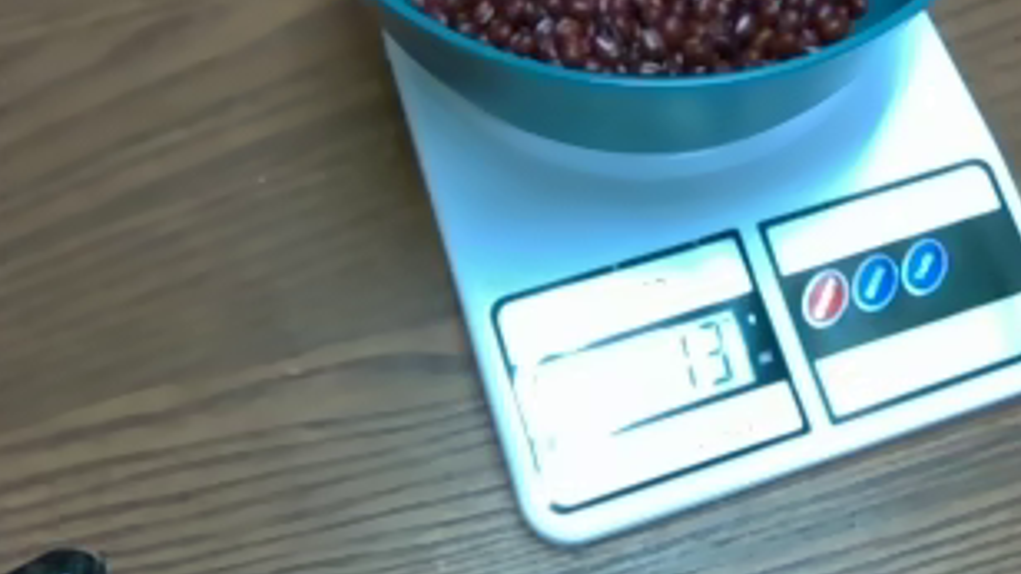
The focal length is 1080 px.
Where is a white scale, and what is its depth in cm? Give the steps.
Position in the image: (750, 303)
Opposite edges: (462, 299), (989, 131)
Apparent size = √((989 - 462)² + (299 - 131)²) = 553 px
Real size ≈ 15.1 cm
Depth = focal length × real size / apparent size = 1080 × 15.1 / 553 = 29.5 cm
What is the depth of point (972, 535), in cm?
27.5
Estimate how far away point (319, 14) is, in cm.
33.1
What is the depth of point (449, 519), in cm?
27.1
